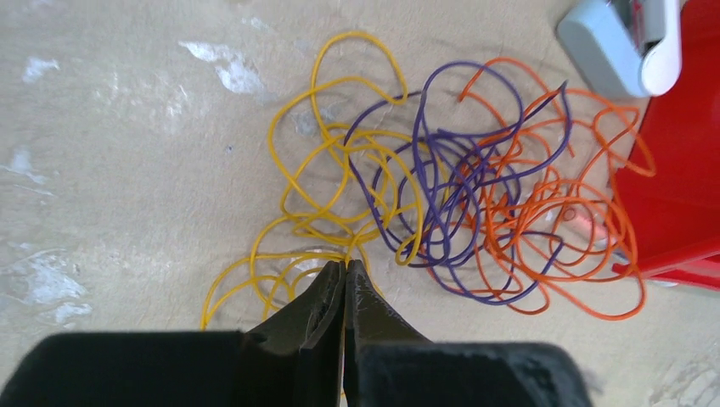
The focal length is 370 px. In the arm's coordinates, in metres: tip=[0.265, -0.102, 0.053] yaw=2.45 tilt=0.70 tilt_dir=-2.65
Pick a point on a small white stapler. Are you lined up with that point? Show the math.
Small white stapler: at (620, 42)
Where the gripper would land, going straight down: (325, 240)
Offset right in the image ≈ 0.149 m
Offset up in the image ≈ 0.100 m
Image right, in the arm's axes = (cos(yaw), sin(yaw)) = (cos(2.45), sin(2.45)) = (-0.770, 0.638)
Image up, in the arm's axes = (-sin(yaw), cos(yaw)) = (-0.638, -0.770)
Move = offset right × image right + offset up × image up = 0.149 × (-0.770, 0.638) + 0.100 × (-0.638, -0.770) = (-0.179, 0.018) m
New position = tip + move = (0.265, -0.102) + (-0.179, 0.018) = (0.086, -0.084) m
Distance to move = √((-0.179)² + 0.018²) = 0.180 m
Lined up (within 0.02 m)? 0.180 ≥ 0.02, so no
